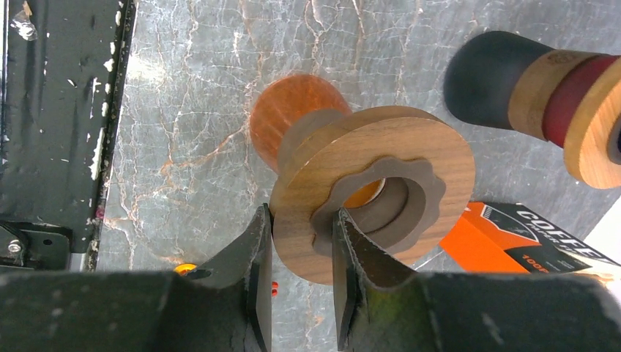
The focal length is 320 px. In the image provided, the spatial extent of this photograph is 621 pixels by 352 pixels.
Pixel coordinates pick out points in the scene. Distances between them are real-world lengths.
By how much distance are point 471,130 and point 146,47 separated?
1.076ft

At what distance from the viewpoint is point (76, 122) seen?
0.237 m

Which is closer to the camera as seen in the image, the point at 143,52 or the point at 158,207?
the point at 143,52

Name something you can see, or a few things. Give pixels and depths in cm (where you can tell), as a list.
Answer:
- wooden collar (381, 147): 12.9 cm
- orange glass dripper (293, 110)

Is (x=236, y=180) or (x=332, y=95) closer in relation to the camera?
(x=332, y=95)

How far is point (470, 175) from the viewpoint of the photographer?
15.0cm

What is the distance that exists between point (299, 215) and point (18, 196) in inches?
9.85

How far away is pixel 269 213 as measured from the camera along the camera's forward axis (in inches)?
5.26

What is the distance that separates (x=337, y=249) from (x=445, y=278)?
0.071 metres

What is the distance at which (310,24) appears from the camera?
25.4cm

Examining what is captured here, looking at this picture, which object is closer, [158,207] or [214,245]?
[158,207]

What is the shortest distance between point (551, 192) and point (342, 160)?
0.462 m

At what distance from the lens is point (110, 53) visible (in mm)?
224

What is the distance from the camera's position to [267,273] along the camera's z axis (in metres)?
0.092

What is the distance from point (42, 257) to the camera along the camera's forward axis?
0.889 ft

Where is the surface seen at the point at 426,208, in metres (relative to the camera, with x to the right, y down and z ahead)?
(0.057, 0.015, 0.154)

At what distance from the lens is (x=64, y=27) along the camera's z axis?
0.689 ft

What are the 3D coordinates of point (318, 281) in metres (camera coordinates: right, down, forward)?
(0.005, 0.053, 0.162)
